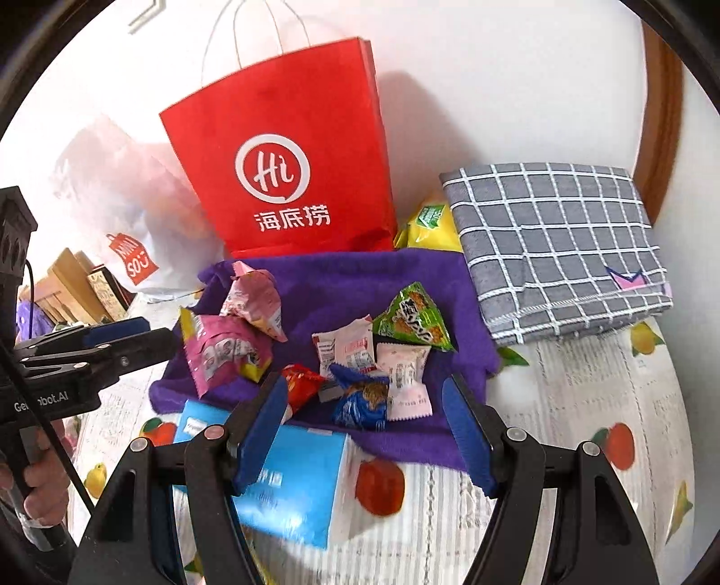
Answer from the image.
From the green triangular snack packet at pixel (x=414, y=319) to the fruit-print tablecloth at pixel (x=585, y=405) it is 0.20 m.
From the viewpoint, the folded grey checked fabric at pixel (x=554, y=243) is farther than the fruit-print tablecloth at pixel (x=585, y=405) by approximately 0.08 m.
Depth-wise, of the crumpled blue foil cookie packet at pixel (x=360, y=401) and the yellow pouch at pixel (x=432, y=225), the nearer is the crumpled blue foil cookie packet.
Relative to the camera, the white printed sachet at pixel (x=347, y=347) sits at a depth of 0.26 m.
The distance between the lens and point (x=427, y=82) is 0.26 m.
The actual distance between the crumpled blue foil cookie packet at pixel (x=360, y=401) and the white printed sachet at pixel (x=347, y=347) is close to 0.06 m.
